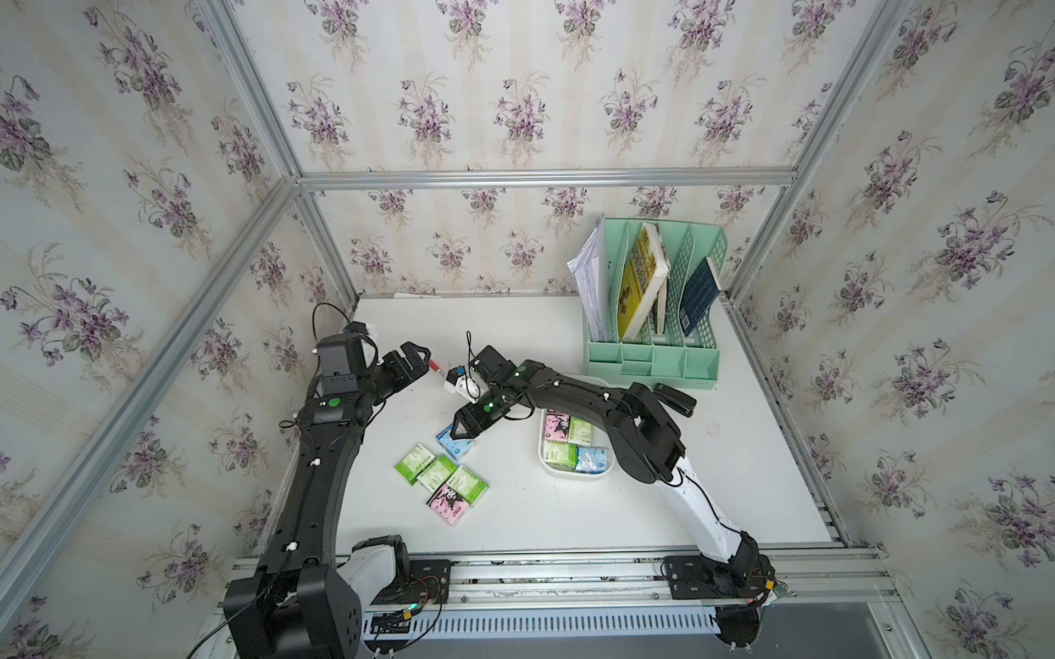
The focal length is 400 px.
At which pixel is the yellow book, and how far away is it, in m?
(637, 304), 0.996 m
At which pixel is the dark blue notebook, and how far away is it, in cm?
(695, 302), 108.7 cm
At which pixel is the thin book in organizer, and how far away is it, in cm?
(661, 307), 105.3 cm
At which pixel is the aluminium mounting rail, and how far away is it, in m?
(812, 576), 0.770 m
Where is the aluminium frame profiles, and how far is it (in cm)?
(806, 454), 96.3 cm
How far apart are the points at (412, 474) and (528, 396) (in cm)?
34.4
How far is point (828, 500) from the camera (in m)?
0.90
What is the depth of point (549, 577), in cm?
76.4
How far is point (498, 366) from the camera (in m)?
0.78
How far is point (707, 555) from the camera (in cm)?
65.9
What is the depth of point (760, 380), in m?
1.06
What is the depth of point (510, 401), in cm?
73.9
